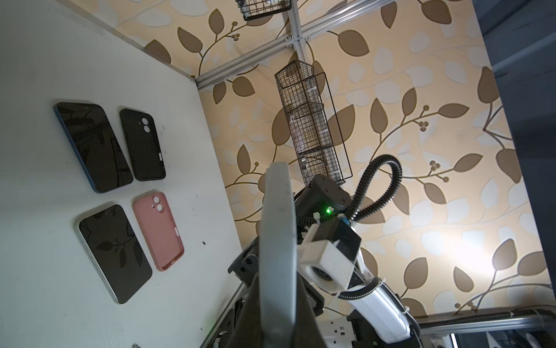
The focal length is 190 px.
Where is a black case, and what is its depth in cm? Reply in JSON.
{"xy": [143, 146], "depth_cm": 43.5}
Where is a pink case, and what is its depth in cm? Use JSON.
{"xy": [157, 224], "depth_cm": 42.0}
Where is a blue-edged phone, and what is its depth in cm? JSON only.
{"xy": [84, 120], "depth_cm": 33.4}
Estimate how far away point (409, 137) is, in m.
0.645
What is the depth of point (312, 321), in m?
0.064
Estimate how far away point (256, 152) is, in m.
0.774
